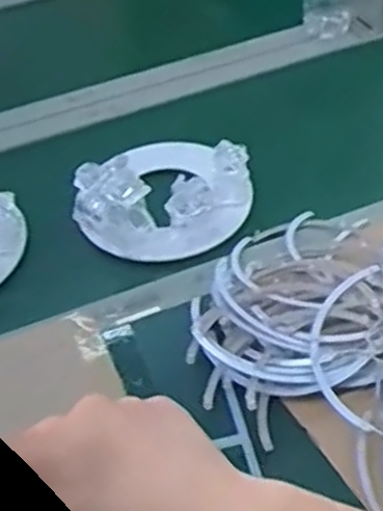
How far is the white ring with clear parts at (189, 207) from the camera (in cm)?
84.8
